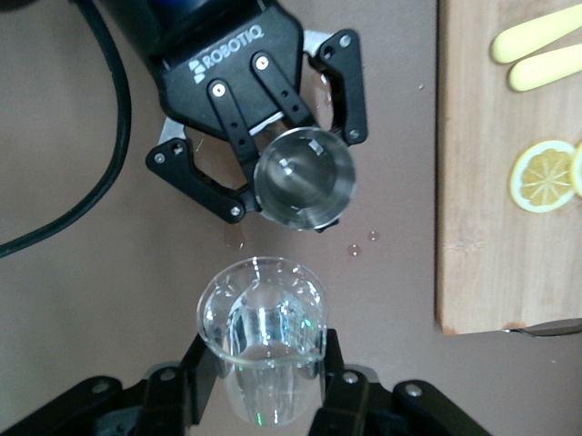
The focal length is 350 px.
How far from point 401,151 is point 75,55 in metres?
0.273

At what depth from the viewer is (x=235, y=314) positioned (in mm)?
139

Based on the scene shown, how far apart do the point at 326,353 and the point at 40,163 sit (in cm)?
30.0

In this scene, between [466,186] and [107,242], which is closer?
[466,186]

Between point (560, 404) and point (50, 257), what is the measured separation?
550 millimetres

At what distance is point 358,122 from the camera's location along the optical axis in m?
0.164

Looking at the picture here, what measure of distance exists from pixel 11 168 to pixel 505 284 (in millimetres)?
449

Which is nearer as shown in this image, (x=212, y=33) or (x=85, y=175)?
(x=212, y=33)

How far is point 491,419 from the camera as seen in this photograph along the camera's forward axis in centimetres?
39.0

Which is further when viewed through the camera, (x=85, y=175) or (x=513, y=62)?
(x=85, y=175)

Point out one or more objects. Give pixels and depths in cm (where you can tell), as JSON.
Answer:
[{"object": "clear glass beaker", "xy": [264, 331]}, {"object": "cup", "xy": [302, 177], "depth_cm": 15.8}]

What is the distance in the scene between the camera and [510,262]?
1.020ft

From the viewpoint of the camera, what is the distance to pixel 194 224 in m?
0.318

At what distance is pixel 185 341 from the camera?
35.7cm

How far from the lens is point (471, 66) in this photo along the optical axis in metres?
0.260

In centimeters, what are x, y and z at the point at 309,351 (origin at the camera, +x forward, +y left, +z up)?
(13.3, -0.6, -5.0)

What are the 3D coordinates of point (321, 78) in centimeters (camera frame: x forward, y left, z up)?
(27.9, -2.2, 11.2)

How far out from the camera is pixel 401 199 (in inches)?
12.21
